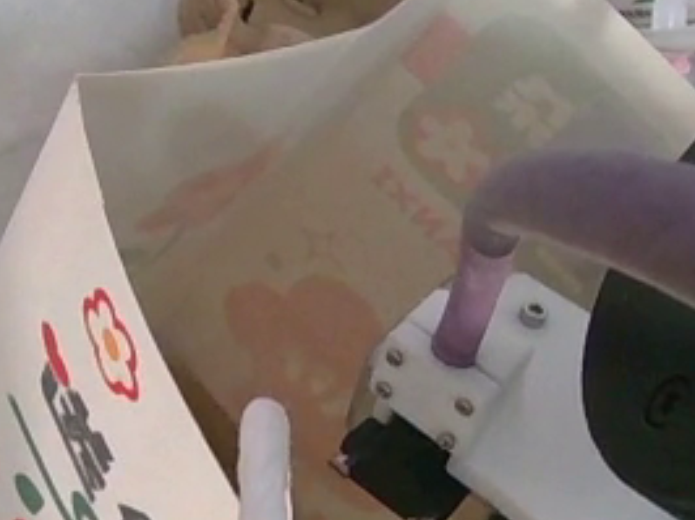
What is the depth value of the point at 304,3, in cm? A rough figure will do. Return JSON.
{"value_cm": 51}

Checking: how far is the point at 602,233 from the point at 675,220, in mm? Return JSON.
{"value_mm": 9}

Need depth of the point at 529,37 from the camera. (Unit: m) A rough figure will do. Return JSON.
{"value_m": 0.23}

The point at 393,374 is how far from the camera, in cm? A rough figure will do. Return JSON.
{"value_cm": 19}

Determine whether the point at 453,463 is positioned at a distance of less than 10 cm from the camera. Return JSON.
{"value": false}

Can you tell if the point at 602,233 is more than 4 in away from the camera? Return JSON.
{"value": false}

